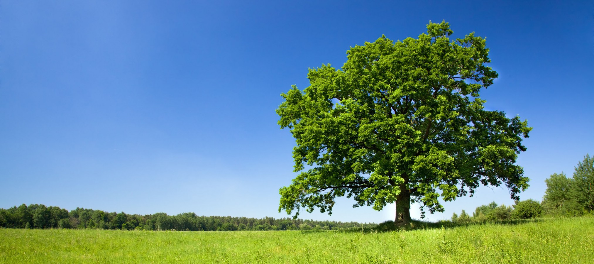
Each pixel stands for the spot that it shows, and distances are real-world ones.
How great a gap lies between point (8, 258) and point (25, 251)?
145cm

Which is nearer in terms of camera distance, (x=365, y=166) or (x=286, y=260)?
(x=286, y=260)

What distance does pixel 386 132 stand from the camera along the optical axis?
1878cm

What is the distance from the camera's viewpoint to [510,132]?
20.1 metres

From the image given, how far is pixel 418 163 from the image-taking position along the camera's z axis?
1742 cm

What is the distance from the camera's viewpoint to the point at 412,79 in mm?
19438

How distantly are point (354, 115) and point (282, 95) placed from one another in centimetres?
769

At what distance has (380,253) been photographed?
957 centimetres

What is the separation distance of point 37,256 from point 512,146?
28945mm

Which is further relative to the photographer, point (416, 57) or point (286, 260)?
point (416, 57)

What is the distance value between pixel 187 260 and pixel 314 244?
5374mm

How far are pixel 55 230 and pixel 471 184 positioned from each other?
32055mm

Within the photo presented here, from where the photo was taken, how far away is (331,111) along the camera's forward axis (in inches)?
802

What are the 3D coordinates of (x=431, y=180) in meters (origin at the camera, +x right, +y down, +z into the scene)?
(8.69, 3.15, 17.83)

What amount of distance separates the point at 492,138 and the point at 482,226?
7.21m

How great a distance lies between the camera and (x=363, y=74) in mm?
21391

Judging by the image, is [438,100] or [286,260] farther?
[438,100]

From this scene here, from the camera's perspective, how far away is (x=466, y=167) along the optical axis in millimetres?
18062

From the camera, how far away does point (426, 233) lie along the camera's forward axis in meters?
12.9

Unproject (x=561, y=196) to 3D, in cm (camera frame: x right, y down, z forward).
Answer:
(5660, 1371, 5909)

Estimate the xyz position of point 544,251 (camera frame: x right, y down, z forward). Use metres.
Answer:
(7.68, 3.71, 8.56)

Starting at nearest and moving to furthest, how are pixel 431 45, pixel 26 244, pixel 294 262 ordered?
pixel 294 262 < pixel 26 244 < pixel 431 45

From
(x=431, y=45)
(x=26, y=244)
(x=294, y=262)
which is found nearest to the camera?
(x=294, y=262)
